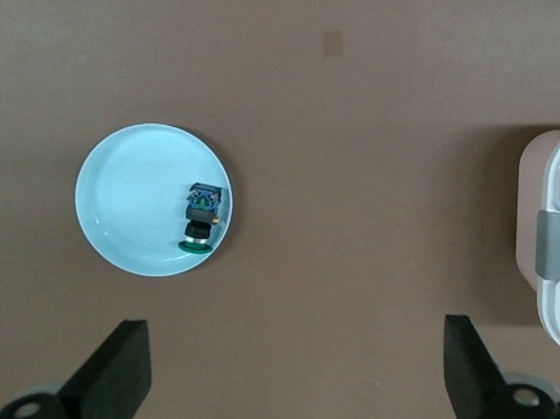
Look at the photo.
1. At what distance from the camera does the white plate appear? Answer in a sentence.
Measured from the camera, the white plate is 59.5 cm away.
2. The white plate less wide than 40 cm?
yes
